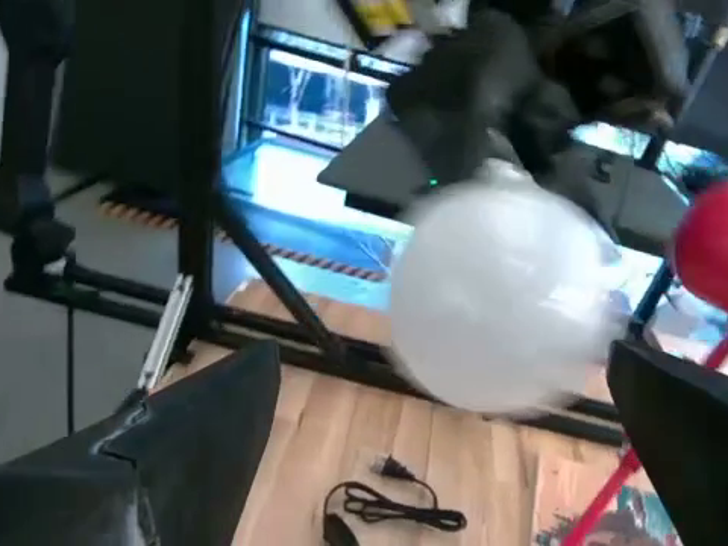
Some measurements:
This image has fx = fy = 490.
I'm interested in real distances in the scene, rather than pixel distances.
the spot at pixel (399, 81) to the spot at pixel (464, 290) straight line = 12.9 centimetres
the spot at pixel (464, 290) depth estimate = 10.1 centimetres
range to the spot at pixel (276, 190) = 326.4 centimetres
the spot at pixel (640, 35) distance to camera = 19.2 centimetres
